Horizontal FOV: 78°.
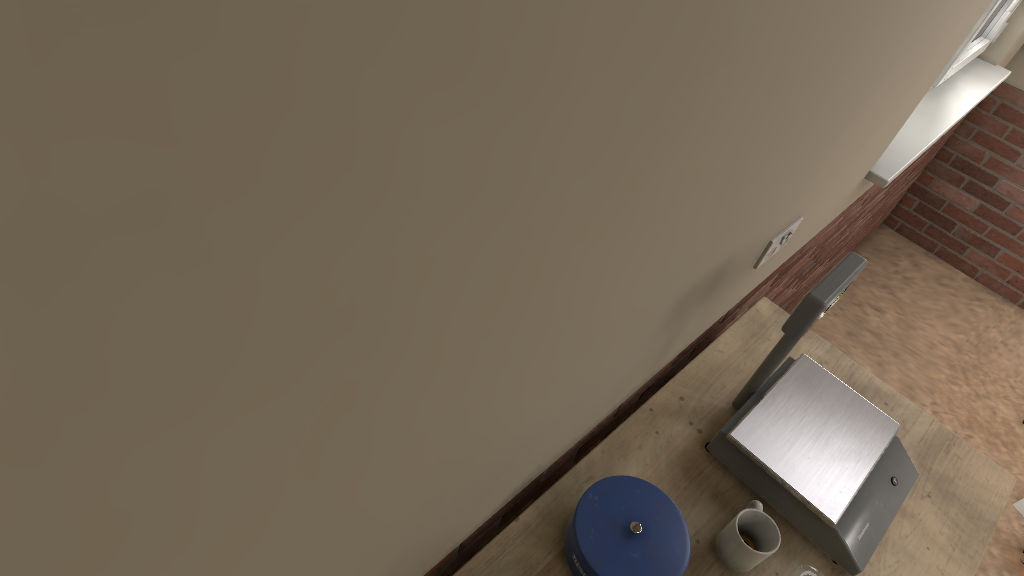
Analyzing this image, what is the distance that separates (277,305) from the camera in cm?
36.0

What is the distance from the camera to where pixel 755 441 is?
3.903 ft

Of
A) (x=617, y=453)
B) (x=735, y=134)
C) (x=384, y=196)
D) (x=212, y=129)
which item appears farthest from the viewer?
(x=617, y=453)

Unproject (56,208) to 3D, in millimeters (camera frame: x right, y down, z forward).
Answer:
(-171, -30, 237)

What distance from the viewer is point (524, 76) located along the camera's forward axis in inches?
15.32

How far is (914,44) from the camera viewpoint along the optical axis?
1150 mm

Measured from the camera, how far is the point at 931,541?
122.7 cm

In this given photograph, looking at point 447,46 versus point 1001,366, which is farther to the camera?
point 1001,366

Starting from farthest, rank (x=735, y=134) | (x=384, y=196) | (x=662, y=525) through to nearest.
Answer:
1. (x=662, y=525)
2. (x=735, y=134)
3. (x=384, y=196)

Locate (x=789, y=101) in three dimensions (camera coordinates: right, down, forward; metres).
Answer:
(0.361, -0.242, 0.819)

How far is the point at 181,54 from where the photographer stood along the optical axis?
0.234 metres

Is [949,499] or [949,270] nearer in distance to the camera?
[949,499]

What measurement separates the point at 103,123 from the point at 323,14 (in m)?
0.096

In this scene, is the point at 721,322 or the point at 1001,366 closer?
the point at 721,322

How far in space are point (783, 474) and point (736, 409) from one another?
214mm

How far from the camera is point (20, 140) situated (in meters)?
0.214

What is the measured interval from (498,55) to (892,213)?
3781 millimetres

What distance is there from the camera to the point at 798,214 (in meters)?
1.411

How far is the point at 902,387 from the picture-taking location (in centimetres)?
273.1

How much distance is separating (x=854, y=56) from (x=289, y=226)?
0.893 metres

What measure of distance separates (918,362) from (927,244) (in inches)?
35.96

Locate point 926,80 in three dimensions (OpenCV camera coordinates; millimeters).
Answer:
(991, -496, 1506)

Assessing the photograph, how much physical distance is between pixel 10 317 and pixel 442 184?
22.8 centimetres
